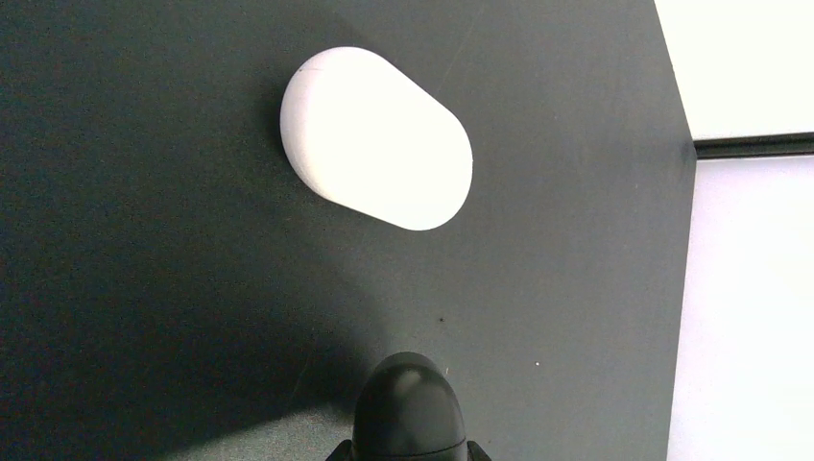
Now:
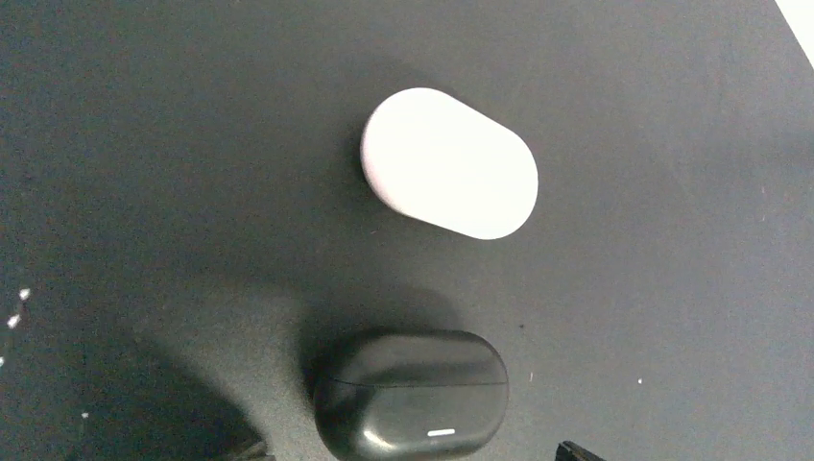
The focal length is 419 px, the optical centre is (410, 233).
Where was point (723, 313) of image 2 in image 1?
[602, 296]
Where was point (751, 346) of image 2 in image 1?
[618, 323]
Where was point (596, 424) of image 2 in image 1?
[500, 410]
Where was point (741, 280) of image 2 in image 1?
[616, 266]
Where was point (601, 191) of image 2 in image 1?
[519, 180]
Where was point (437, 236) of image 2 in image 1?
[360, 224]
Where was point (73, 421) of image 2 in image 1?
out of view
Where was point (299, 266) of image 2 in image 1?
[190, 261]
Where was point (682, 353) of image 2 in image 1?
[571, 335]
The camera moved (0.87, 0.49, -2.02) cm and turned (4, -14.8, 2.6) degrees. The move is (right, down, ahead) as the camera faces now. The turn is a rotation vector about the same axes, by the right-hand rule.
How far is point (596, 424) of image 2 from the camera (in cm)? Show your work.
Match in image 1: (500, 410)
Lens distortion: small
With the camera's turn undone = (500, 410) rotated by (-4, 14.8, -2.6) degrees = (639, 458)
Disparity in x = 639 - 596 = 43 px
Pixels from centre = 639 - 410 = 229 px
Depth = (focal length · move right - pixels from centre · move ahead) / disparity = (419 · 0.87 - 229 · (-2.02)) / 43 = (364.53 - (-462.58)) / 43 = 827.11 / 43 = 19.2 cm
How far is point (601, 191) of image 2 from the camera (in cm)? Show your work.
Match in image 1: (519, 180)
Lens distortion: small
With the camera's turn undone = (519, 180) rotated by (-4, 14.8, -2.6) degrees = (642, 198)
Disparity in x = 642 - 601 = 41 px
Pixels from centre = 642 - 410 = 232 px
Depth = (focal length · move right - pixels from centre · move ahead) / disparity = (419 · 0.87 - 232 · (-2.02)) / 41 = (364.53 - (-468.64)) / 41 = 833.17 / 41 = 20.3 cm
